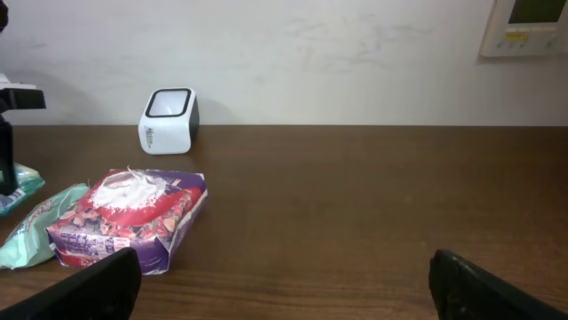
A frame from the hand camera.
Q1. What's the sideways correction so the jaws line up with the pale green packet seen at (24,252)? Answer in centimeters.
A1. Left: 25.6 centimeters

Q2. Forward gap along the tool axis between gripper tips and the pale green packet seen at (24,252)? Answer in centimeters.
A2. 14.6 centimeters

